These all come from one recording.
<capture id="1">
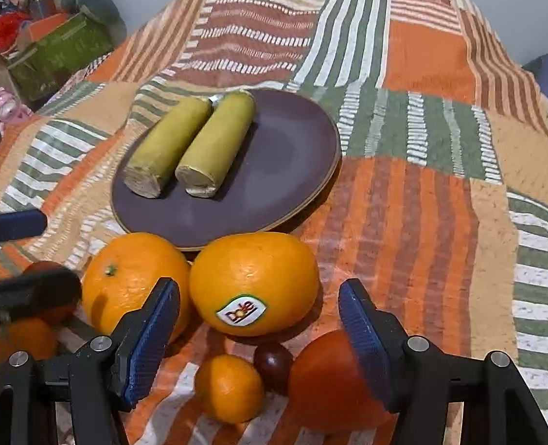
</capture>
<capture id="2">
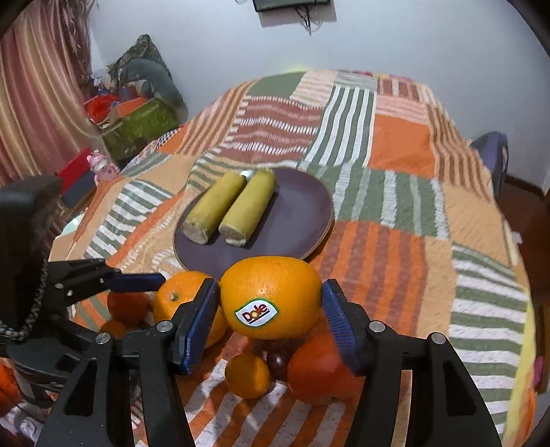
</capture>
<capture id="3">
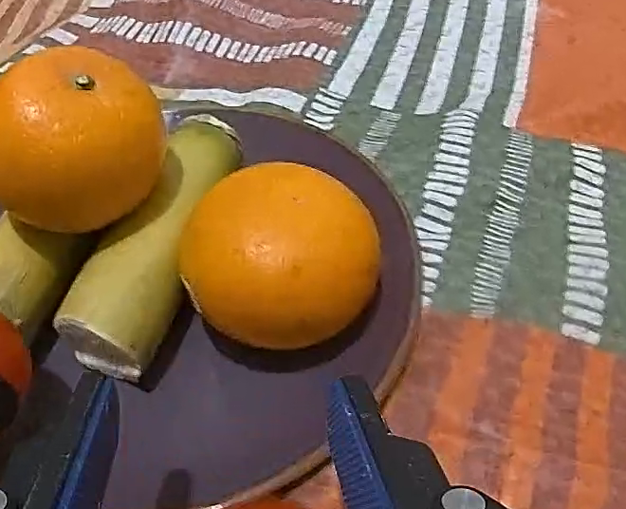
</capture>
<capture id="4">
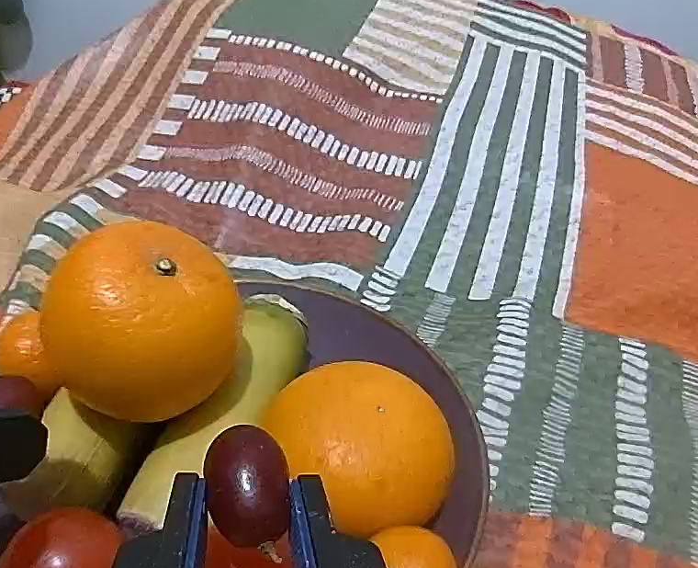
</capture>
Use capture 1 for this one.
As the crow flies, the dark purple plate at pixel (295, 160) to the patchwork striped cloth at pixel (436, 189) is 10.8cm.
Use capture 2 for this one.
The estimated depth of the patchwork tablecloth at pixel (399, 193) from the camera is 24.2cm.
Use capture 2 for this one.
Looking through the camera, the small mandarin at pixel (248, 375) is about 11.9cm away.
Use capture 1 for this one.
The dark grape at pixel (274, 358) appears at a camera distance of 13.1cm.
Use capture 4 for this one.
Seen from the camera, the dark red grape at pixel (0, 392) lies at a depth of 12.2cm.
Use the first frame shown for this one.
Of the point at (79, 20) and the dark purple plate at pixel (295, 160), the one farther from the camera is the point at (79, 20).
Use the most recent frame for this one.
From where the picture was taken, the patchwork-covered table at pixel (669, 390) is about 23.8cm away.
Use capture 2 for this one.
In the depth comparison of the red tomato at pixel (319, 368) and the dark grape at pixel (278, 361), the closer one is the red tomato.
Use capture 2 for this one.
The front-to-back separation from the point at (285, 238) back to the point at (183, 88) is 103.8cm.
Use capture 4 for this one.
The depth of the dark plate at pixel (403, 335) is 24.3cm.
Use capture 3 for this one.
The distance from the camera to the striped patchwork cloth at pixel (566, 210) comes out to 23.2cm.
